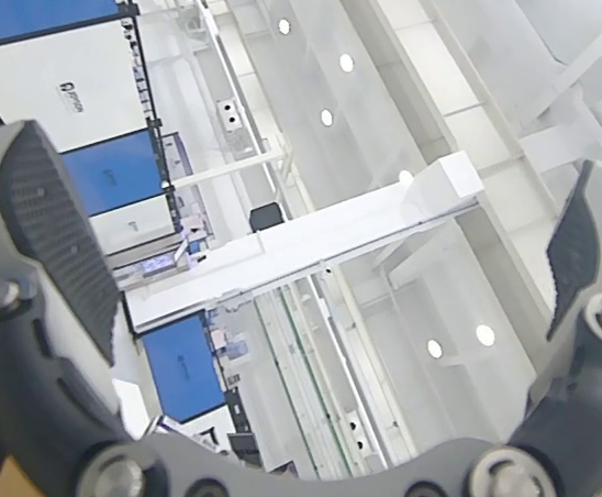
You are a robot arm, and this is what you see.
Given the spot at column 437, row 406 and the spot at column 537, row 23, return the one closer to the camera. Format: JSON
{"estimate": "spot at column 537, row 23"}
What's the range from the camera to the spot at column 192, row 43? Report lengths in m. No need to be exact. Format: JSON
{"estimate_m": 7.3}
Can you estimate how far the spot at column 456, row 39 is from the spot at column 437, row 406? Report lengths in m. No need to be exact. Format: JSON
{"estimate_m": 4.7}
